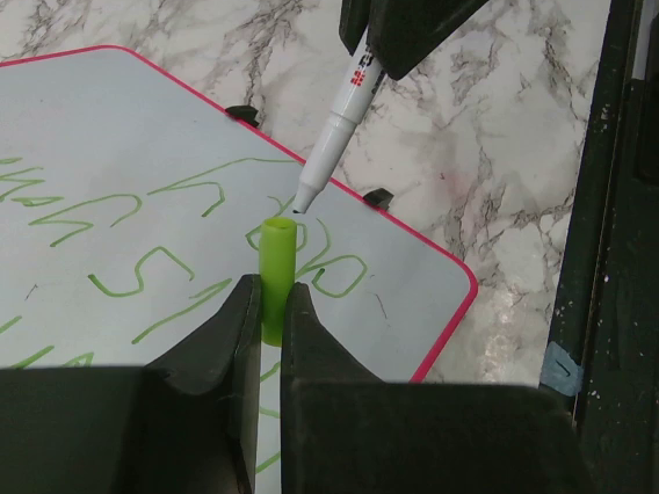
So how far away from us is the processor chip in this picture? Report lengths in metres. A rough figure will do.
This image doesn't seem to have a processor chip in it.
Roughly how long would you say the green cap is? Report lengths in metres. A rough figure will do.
0.04 m.
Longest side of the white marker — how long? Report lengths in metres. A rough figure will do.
0.05 m.
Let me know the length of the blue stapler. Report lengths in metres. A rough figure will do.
I don't see a blue stapler.
